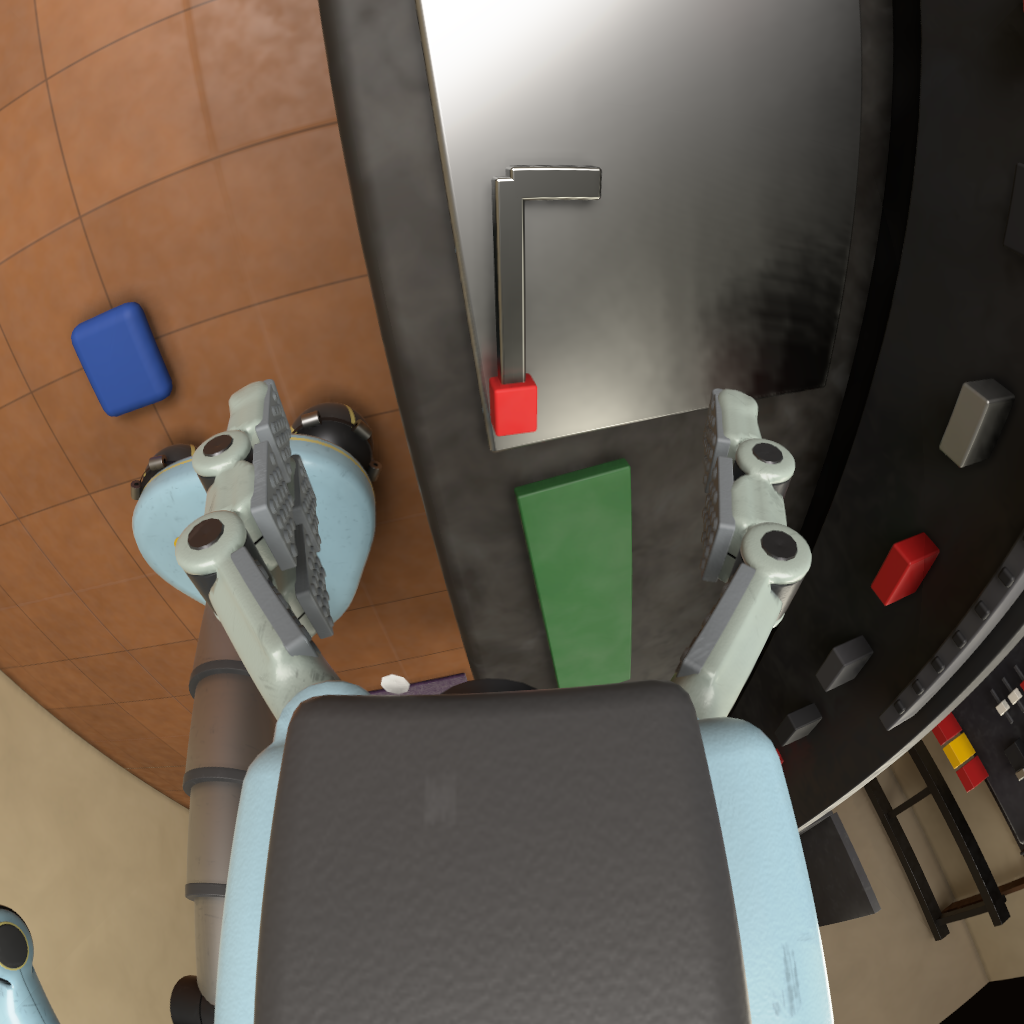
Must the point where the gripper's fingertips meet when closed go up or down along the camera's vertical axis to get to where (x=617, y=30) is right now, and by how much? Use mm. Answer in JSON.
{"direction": "up", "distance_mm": 203}

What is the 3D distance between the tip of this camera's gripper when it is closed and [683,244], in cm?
19.2

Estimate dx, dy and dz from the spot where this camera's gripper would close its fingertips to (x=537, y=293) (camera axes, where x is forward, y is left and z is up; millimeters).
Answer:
(115, -17, 90)

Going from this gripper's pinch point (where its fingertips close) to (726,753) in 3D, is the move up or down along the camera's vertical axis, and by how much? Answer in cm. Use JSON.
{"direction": "down", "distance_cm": 5.1}

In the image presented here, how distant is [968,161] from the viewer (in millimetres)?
161

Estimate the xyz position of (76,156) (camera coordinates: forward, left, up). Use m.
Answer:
(0.556, 0.785, 0.641)

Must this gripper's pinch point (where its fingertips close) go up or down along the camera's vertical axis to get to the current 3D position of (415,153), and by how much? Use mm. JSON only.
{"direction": "up", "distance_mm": 145}

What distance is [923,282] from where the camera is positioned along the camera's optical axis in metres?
0.23

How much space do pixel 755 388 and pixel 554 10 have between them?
0.873ft

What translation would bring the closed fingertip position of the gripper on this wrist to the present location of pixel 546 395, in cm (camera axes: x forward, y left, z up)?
(15.8, -2.4, 4.4)

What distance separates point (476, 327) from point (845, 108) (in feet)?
0.88

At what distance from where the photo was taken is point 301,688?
68 millimetres

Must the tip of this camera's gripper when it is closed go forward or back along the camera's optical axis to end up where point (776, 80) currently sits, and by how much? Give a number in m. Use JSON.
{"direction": "forward", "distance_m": 0.048}

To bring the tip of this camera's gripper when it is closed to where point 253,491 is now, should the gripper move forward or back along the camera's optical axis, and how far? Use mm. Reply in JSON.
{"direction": "back", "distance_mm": 49}

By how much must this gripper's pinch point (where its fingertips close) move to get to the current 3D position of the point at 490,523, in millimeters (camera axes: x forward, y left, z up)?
(225, 12, -32)

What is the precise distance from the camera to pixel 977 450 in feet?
0.68

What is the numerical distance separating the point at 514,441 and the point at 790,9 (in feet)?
1.03

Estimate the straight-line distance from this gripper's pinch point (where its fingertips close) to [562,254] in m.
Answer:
0.15

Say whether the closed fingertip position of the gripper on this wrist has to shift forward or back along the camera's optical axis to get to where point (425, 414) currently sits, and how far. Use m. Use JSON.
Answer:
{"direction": "forward", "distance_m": 0.158}

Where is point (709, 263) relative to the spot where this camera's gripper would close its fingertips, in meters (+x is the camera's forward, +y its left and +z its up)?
(0.120, -0.116, 0.118)
